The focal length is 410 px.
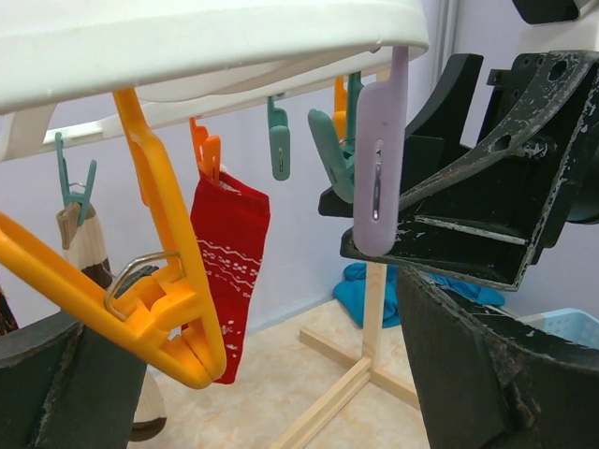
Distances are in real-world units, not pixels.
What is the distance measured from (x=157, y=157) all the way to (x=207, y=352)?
0.044 meters

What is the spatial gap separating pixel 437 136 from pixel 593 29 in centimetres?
8.2

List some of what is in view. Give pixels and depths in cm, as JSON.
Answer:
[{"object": "red patterned sock", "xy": [229, 253], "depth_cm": 37.2}, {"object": "beige-brown sock", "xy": [85, 248], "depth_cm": 35.2}, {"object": "orange clip", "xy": [156, 308], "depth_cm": 7.9}]

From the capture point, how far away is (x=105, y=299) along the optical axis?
74 millimetres

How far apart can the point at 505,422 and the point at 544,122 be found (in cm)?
12.6

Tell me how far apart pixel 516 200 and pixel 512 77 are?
6.8 centimetres

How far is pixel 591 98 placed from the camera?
159 millimetres

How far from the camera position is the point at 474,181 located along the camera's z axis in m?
0.181

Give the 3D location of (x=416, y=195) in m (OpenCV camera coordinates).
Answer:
(0.051, -0.013, 0.181)

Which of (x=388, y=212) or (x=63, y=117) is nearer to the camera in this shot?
(x=388, y=212)

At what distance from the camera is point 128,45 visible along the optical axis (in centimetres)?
5.9

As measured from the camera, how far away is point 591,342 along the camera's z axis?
0.613 metres

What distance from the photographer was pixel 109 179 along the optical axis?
534mm

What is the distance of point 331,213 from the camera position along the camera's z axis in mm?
246

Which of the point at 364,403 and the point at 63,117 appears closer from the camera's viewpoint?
the point at 63,117

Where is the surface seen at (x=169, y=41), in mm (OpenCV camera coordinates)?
(-21, -29, 63)

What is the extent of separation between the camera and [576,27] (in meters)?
0.188

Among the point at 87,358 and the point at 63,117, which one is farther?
the point at 63,117
